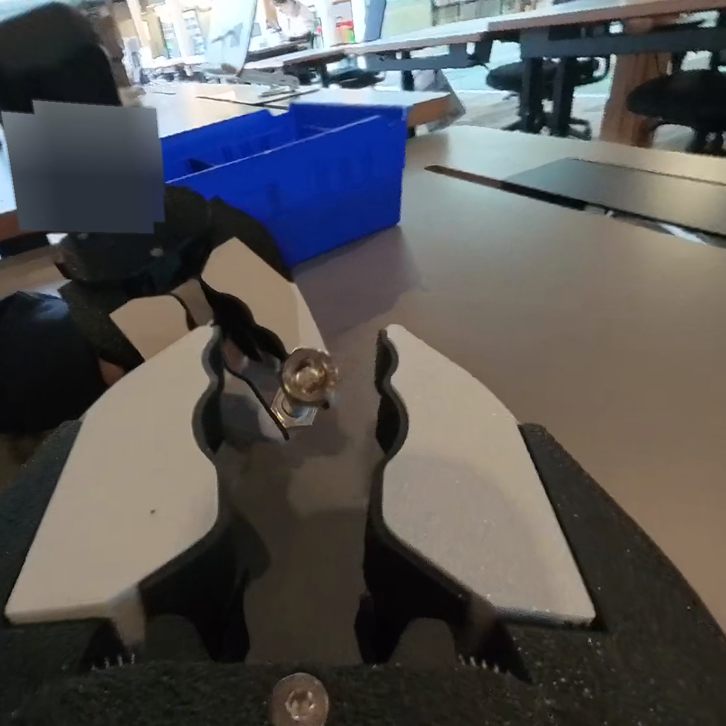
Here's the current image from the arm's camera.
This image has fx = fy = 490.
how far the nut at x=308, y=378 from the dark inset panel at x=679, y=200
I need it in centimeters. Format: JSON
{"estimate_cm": 43.7}
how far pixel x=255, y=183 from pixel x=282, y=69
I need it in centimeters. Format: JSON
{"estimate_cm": 426.7}
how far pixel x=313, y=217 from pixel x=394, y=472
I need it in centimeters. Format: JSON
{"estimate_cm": 37.1}
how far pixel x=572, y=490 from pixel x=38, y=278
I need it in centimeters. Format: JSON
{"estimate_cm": 58.0}
